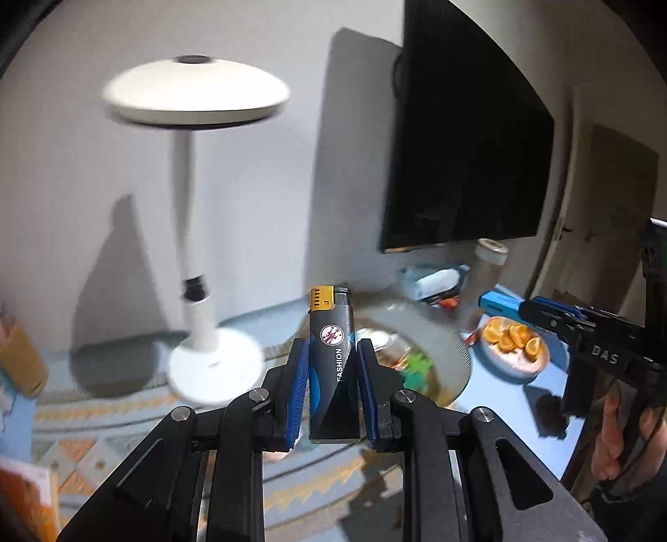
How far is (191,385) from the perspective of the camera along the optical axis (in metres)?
0.30

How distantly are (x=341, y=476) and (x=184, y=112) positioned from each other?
0.37 m

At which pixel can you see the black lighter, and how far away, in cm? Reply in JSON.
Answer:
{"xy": [334, 373], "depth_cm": 10.9}

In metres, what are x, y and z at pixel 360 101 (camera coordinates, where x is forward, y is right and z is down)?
(0.390, 0.049, -0.302)

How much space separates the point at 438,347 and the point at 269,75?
471mm

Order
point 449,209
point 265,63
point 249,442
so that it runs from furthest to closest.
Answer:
1. point 449,209
2. point 265,63
3. point 249,442

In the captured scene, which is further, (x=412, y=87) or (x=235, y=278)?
(x=235, y=278)

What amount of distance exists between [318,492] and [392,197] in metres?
0.42

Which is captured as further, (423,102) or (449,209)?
(449,209)

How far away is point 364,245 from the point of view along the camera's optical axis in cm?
54.3

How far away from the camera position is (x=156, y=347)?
36.7 centimetres

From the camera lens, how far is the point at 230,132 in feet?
1.04

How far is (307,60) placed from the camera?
0.31 m

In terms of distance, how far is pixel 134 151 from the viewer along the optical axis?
25.2 cm

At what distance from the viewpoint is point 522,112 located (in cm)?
48.5

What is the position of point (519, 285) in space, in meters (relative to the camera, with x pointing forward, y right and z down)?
(1.484, 1.308, 0.092)

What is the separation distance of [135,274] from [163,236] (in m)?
0.08

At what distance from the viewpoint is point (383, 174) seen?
0.48 m
